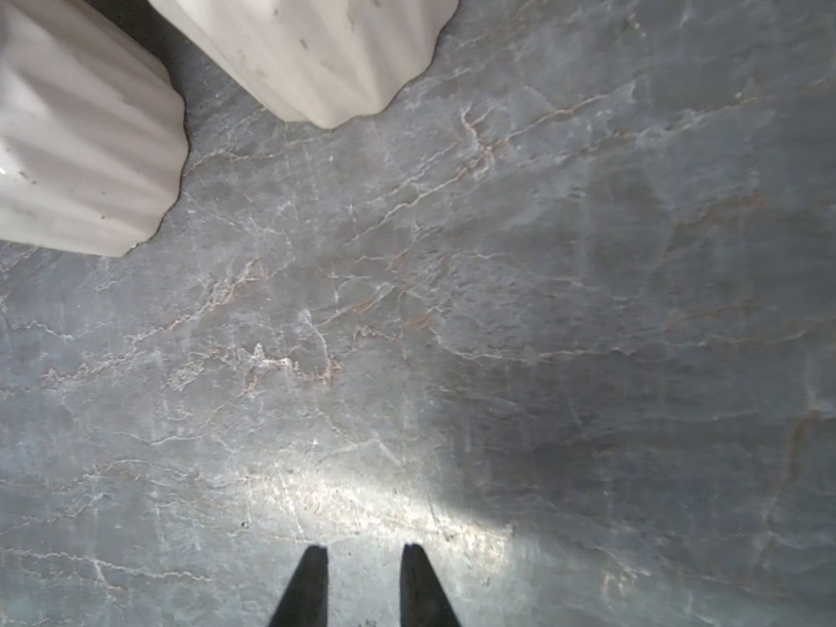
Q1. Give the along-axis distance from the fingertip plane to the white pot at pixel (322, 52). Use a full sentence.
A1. Along where the gripper points, the separation between its tips and the white pot at pixel (322, 52) is 7.2 cm.

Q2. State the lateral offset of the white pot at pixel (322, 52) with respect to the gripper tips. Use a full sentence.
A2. Measured sideways from the fingers, the position of the white pot at pixel (322, 52) is 1.1 cm to the left.

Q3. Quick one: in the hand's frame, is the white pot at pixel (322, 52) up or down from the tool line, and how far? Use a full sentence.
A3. In the gripper's own frame, the vertical correction needed to align with the white pot at pixel (322, 52) is 10.4 cm up.

